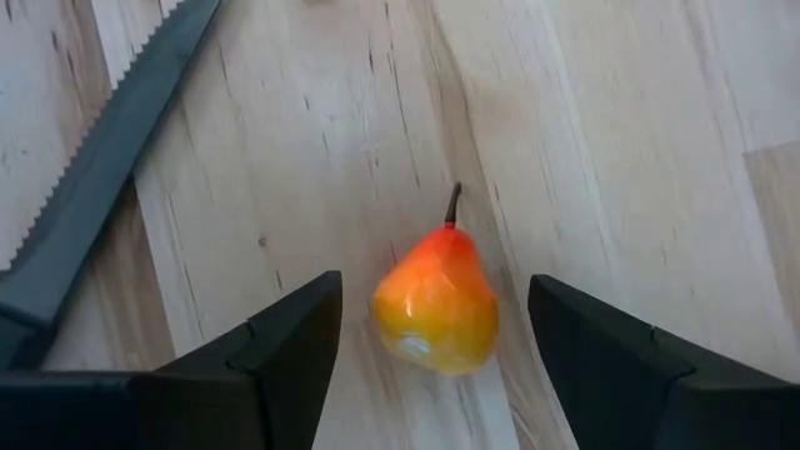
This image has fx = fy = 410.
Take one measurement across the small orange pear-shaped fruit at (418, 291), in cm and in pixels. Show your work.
Physical span ≈ 3.1 cm
Edges: (371, 307), (484, 271)
Span in pixels = √((484 − 371)² + (307 − 271)²) = 119 px
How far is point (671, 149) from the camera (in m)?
0.13
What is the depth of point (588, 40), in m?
0.13
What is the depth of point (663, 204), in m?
0.13
